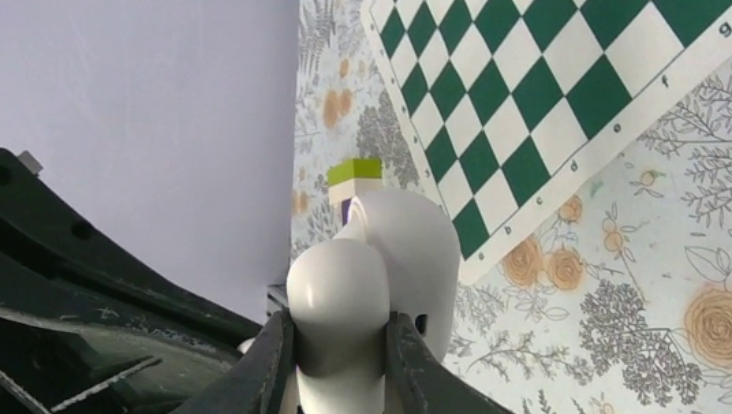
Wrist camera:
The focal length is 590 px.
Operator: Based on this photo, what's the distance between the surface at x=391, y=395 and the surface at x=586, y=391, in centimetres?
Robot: The surface at x=586, y=391 lies at a distance from the surface at x=391, y=395 of about 29.8 centimetres.
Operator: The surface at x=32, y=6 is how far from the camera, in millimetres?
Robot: Relative to the camera, the surface at x=32, y=6 sits at a depth of 742 millimetres.
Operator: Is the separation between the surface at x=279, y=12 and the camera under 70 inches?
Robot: yes
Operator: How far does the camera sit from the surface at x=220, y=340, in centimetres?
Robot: Measured from the camera, the surface at x=220, y=340 is 17.8 centimetres away.
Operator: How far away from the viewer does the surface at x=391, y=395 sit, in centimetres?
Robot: The depth of the surface at x=391, y=395 is 11.5 centimetres.
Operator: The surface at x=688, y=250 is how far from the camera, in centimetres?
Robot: Measured from the camera, the surface at x=688, y=250 is 31.3 centimetres away.
